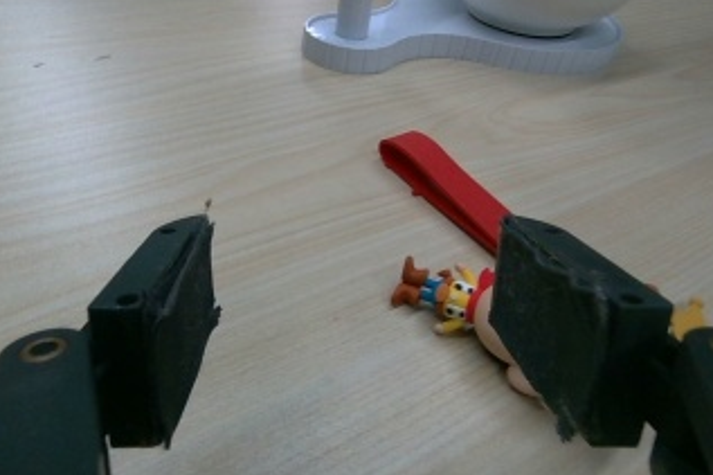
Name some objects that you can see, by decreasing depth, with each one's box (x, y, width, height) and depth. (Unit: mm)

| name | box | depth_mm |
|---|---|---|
| red strap | [380, 131, 131, 123] | 198 |
| cartoon toy figurine | [391, 257, 149, 139] | 148 |

